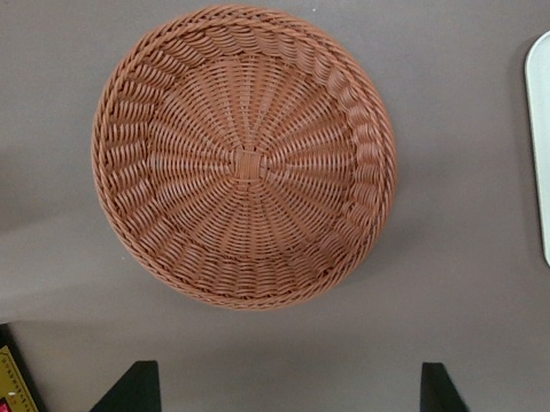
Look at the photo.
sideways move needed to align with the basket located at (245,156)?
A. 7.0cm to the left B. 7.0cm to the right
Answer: A
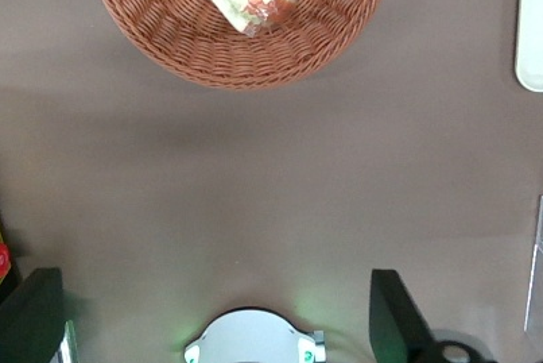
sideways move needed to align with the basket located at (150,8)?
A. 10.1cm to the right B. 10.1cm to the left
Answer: B
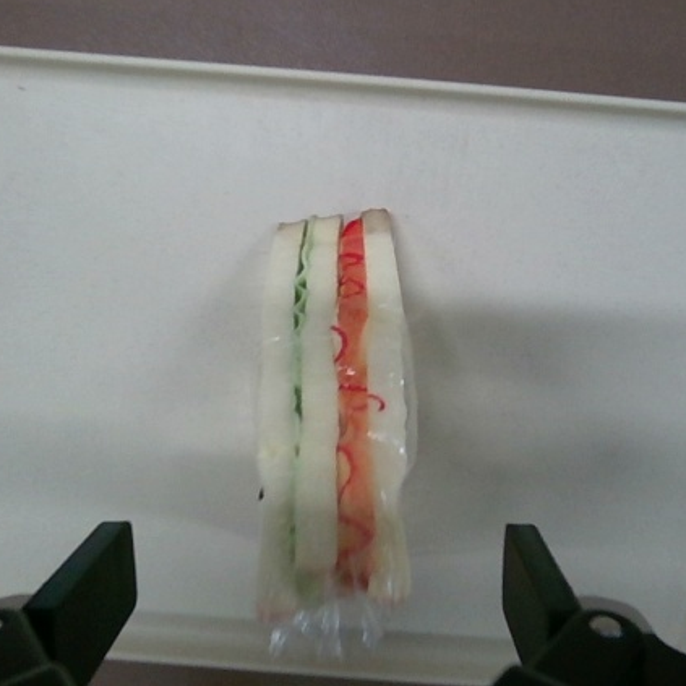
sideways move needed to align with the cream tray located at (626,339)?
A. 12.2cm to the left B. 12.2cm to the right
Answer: B
